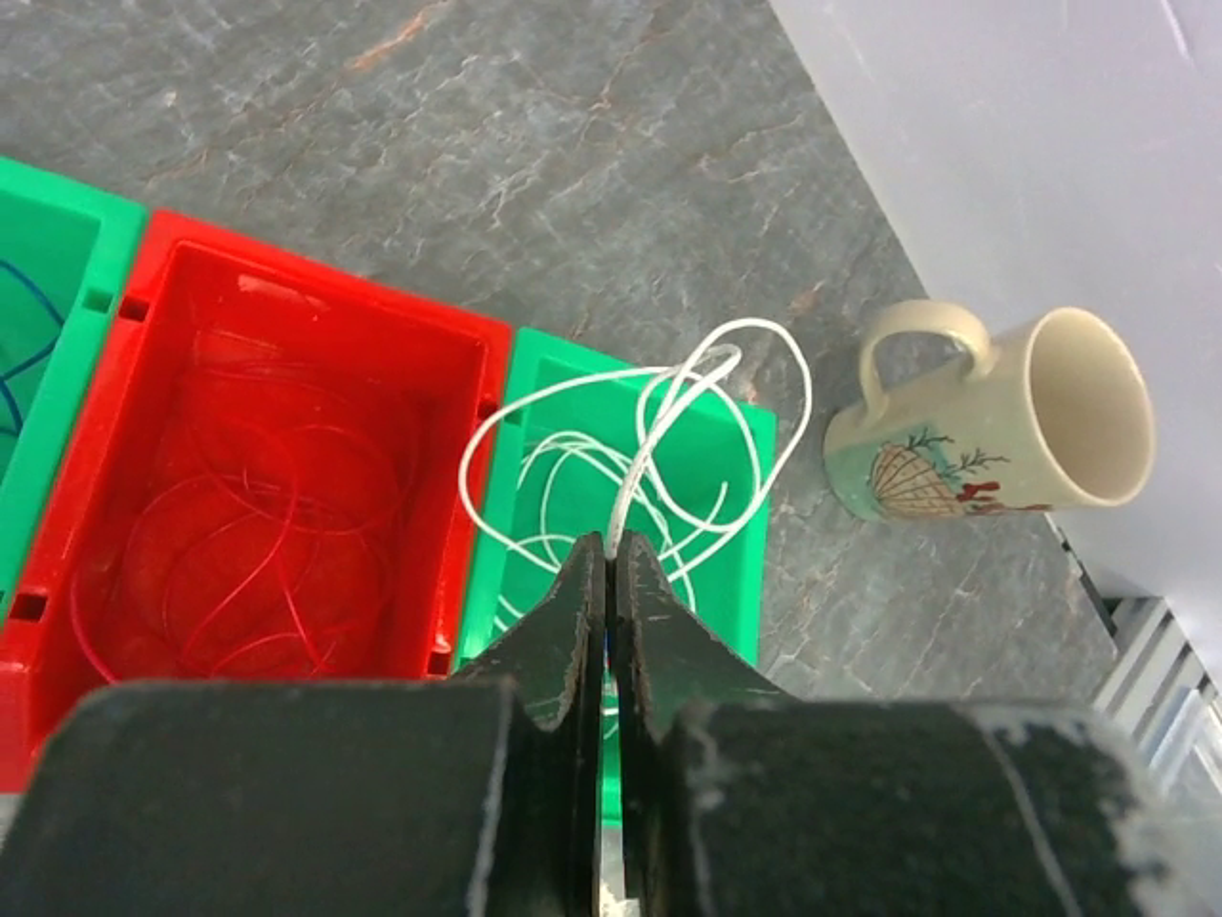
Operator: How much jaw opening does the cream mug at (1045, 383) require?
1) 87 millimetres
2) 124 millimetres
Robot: 1)
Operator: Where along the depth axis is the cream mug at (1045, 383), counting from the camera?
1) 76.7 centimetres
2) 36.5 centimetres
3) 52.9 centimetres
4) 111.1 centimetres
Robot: 2)
